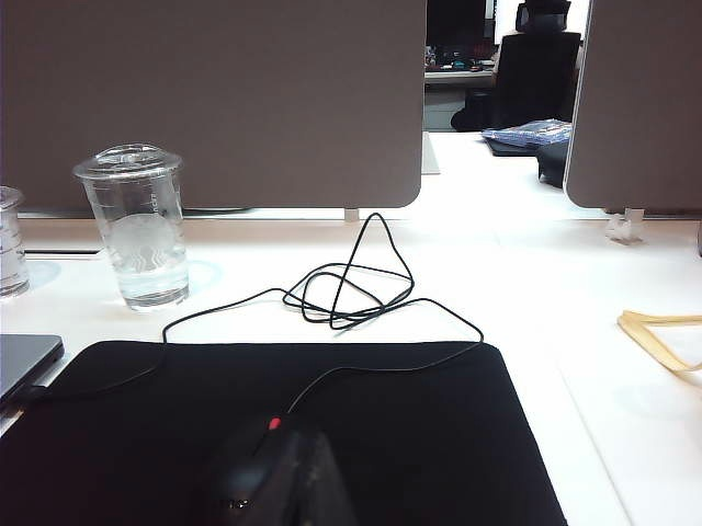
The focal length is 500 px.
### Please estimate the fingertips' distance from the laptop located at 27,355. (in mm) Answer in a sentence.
The separation between the fingertips and the laptop located at 27,355 measures 403 mm.

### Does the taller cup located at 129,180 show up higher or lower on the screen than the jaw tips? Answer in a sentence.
The taller cup located at 129,180 is higher in the shot.

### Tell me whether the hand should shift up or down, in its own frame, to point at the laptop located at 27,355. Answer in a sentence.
In the gripper's frame, the vertical direction toward the laptop located at 27,355 is down.

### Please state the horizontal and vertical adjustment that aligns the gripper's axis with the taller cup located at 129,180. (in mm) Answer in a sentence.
The in-plane displacement from the gripper axis to the taller cup located at 129,180 amounts to 200 mm left and 89 mm down.

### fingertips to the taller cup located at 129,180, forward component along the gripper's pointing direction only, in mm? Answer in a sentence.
The taller cup located at 129,180 lies ahead of the gripper tips, along the gripper axis, by 349 mm.

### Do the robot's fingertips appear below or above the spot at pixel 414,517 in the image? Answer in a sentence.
In the image, the robot's fingertips are above the spot at pixel 414,517.

